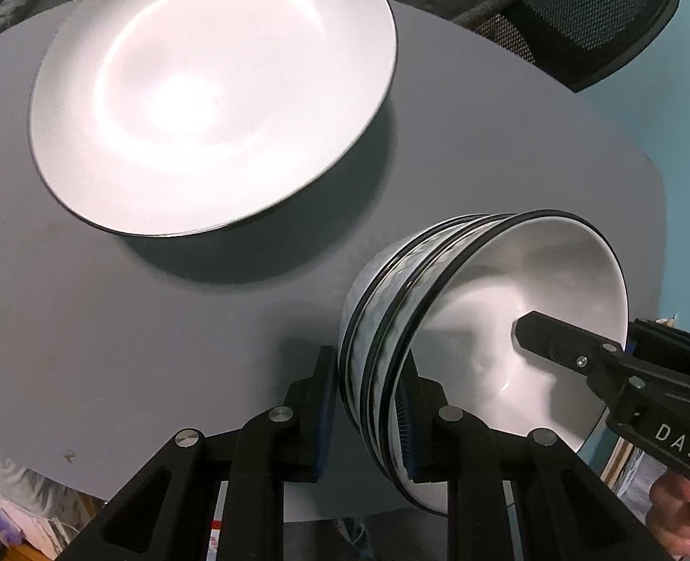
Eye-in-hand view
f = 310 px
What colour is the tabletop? Grey
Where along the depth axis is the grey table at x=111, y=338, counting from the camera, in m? 0.143 metres
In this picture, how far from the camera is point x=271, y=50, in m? 0.130 metres
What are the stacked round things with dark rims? Bowls
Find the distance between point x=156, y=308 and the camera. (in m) 0.148 metres
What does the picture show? A black gripper is at a stack of white, dark-rimmed bowls on a grey table, with a wide white dish nearby.
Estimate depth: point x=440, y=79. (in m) 0.165 metres
